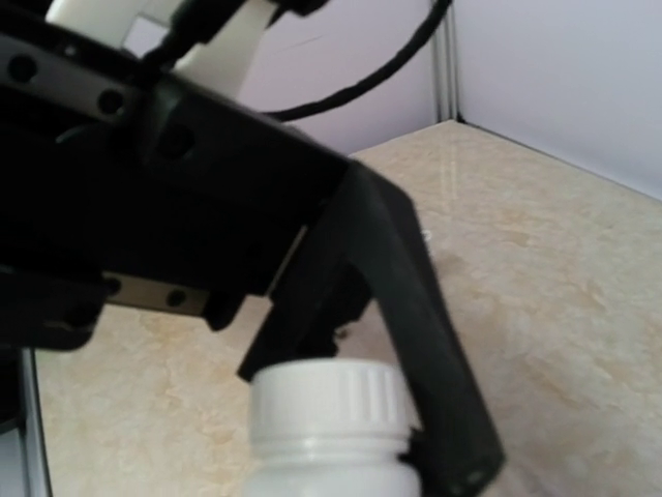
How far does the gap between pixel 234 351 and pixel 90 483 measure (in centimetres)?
16.9

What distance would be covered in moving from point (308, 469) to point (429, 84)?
90.8 cm

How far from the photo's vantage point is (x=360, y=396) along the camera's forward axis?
0.279 feet

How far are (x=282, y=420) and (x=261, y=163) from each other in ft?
0.197

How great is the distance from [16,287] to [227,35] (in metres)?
0.073

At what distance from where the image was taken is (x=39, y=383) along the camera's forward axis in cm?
47.0

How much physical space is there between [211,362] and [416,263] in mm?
386

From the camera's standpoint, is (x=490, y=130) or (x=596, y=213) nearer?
(x=596, y=213)

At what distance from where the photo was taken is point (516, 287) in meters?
0.493

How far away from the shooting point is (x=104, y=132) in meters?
0.108

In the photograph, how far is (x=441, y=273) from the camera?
1.732 feet

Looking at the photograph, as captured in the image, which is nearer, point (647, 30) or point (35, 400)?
point (35, 400)

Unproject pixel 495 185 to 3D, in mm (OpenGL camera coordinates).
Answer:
(222, 82, -666)

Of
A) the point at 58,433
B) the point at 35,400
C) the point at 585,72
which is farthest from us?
the point at 585,72

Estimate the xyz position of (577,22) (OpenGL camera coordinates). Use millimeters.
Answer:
(333, 299, -626)

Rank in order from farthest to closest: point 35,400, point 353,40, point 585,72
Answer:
point 353,40 → point 585,72 → point 35,400

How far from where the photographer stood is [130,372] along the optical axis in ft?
1.537

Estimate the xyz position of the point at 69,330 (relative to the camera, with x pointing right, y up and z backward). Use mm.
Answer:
(-58, -19, -112)

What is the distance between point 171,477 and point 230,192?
32.1 cm

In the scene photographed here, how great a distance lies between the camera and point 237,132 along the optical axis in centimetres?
11.2

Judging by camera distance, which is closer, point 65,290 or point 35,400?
point 65,290

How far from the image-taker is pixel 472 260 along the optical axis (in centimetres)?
54.1

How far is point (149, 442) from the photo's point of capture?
397 millimetres
